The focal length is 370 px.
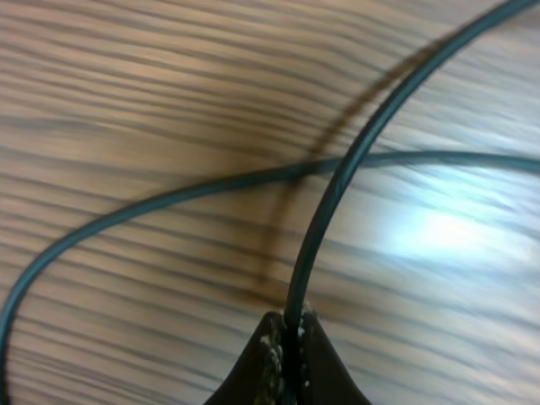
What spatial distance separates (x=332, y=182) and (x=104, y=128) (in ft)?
0.27

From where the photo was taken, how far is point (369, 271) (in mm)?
114

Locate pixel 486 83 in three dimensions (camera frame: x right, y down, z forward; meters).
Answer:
(0.067, -0.036, 0.107)

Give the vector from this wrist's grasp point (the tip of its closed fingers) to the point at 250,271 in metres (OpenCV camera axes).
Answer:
(-0.012, -0.011, 0.026)

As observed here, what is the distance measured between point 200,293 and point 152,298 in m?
0.02

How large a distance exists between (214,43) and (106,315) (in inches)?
3.95

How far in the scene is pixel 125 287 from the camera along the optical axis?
0.13m

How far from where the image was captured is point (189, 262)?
0.408 ft

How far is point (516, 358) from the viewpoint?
0.11m

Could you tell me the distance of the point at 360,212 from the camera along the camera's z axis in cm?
11.4

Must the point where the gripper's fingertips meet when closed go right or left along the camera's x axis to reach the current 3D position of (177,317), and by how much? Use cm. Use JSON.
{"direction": "left", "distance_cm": 3.7}

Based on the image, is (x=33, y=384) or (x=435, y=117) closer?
(x=435, y=117)

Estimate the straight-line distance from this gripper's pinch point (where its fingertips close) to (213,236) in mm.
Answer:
43

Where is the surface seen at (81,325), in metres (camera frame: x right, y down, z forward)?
(-0.066, 0.043, 0.132)

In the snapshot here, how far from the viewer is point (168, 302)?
0.414 feet

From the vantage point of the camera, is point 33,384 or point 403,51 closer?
point 403,51

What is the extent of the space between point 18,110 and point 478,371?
0.586 feet

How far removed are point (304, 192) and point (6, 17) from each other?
124mm

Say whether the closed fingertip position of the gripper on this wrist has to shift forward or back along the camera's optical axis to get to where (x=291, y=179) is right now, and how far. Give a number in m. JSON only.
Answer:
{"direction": "forward", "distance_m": 0.023}

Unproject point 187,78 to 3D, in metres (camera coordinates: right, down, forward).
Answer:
(-0.027, -0.042, 0.125)

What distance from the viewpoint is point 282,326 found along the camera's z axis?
0.287 feet

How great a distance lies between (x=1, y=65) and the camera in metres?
0.14

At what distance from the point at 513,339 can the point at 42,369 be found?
16.0 centimetres

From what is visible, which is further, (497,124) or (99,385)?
(99,385)

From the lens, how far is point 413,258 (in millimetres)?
111
